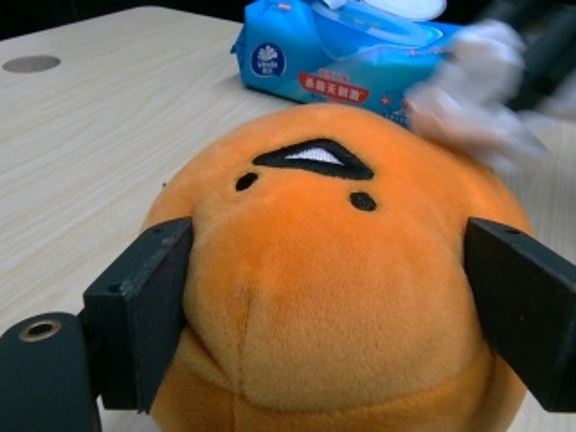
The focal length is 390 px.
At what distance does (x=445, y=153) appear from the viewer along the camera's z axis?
0.11 metres

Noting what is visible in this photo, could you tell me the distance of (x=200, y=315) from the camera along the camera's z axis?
7.8 centimetres

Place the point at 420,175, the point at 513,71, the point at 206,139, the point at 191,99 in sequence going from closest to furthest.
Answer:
1. the point at 420,175
2. the point at 513,71
3. the point at 206,139
4. the point at 191,99

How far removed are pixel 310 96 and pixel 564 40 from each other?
8.63 inches

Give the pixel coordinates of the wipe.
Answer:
(472, 99)

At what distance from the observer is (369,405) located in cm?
6.8

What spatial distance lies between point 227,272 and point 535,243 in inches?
2.48

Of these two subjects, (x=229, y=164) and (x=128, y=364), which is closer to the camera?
(x=128, y=364)

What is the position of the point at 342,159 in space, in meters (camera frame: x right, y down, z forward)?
(0.013, -0.014, 0.093)

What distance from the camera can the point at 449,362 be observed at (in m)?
0.07

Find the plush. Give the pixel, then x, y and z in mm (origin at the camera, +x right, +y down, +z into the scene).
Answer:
(335,270), at (9, 10, 74)

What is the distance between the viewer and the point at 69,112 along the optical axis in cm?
30.8

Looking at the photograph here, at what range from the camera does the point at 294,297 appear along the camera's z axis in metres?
0.07

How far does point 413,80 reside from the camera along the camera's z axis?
0.28 meters

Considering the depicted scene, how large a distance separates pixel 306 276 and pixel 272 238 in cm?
1.1

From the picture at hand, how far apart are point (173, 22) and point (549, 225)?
48.8cm

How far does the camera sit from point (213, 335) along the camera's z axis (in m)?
0.07

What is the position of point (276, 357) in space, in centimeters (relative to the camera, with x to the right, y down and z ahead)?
(-0.2, 2.5, 6.9)

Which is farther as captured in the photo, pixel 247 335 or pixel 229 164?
pixel 229 164
